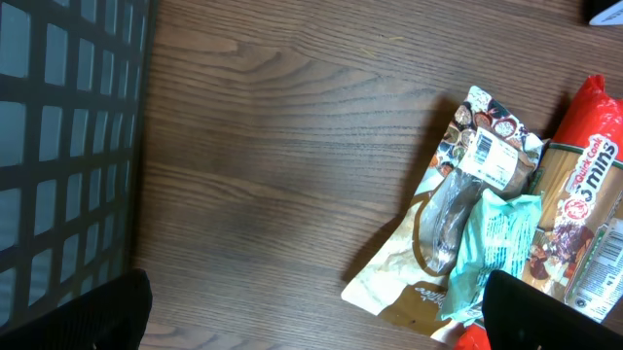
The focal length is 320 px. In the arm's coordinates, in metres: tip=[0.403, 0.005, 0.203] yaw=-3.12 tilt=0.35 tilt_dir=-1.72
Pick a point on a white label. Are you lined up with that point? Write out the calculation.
White label: pixel (490, 159)
Spot straight below the gripper: (298, 187)
Offset right in the image ≈ 0.163 m
Offset up in the image ≈ 0.029 m
Image right, in the arm's axes = (cos(yaw), sin(yaw)) = (cos(-3.12), sin(-3.12)) = (-1.000, -0.022)
Image up, in the arm's axes = (-sin(yaw), cos(yaw)) = (0.022, -1.000)
Move = offset right × image right + offset up × image up = 0.163 × (-1.000, -0.022) + 0.029 × (0.022, -1.000) = (-0.162, -0.033) m
New position = tip + move = (0.403, 0.005) + (-0.162, -0.033) = (0.241, -0.028) m
Length of the move = √((-0.162)² + (-0.033)²) = 0.165 m
Lined up (within 0.02 m)? 0.165 ≥ 0.02, so no
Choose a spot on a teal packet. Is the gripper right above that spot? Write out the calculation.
Teal packet: pixel (500, 227)
Spot straight below the gripper: (298, 187)
Offset right in the image ≈ 0.168 m
Offset up in the image ≈ -0.027 m
Image right, in the arm's axes = (cos(yaw), sin(yaw)) = (cos(-3.12), sin(-3.12)) = (-1.000, -0.022)
Image up, in the arm's axes = (-sin(yaw), cos(yaw)) = (0.022, -1.000)
Move = offset right × image right + offset up × image up = 0.168 × (-1.000, -0.022) + (-0.027) × (0.022, -1.000) = (-0.169, 0.023) m
New position = tip + move = (0.403, 0.005) + (-0.169, 0.023) = (0.234, 0.028) m
Length of the move = √((-0.169)² + 0.023²) = 0.171 m
Lined up (within 0.02 m)? 0.171 ≥ 0.02, so no
